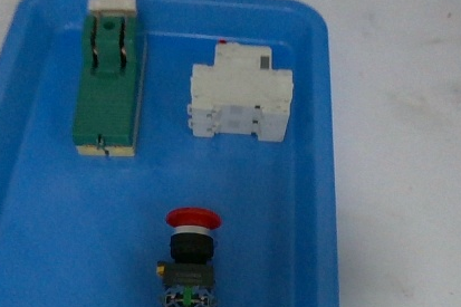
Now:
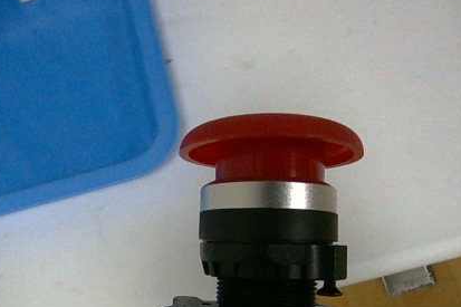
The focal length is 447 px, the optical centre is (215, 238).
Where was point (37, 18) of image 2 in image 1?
[201, 154]
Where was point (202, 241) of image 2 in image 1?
moved
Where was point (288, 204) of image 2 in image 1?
out of view
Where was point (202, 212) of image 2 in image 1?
moved
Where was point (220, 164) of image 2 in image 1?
moved
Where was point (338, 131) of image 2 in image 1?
moved
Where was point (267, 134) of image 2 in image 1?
moved
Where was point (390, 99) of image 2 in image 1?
out of view
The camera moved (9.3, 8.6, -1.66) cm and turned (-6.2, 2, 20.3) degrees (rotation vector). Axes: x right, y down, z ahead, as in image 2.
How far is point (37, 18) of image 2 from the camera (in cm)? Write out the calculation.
Same point in image 1: (201, 154)
Lens distortion: small
Corrected for the turn = (201, 154) rotated by (6.2, -2, -20.3) degrees = (147, 117)
Shift in x = 147 − 37 = 110 px
Pixels from centre = 147 − 215 = -68 px
Depth = (focal length × move right − pixels from centre × move ahead) / shift = (447 × 9.3 − (-68) × (-1.66)) / 110 = (4157.1 − 112.88) / 110 = 4044.22 / 110 = 36.8 cm
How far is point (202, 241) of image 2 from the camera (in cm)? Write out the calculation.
Same point in image 1: it moved, so can't triangulate
Depth by eye ≈ 8.8 cm
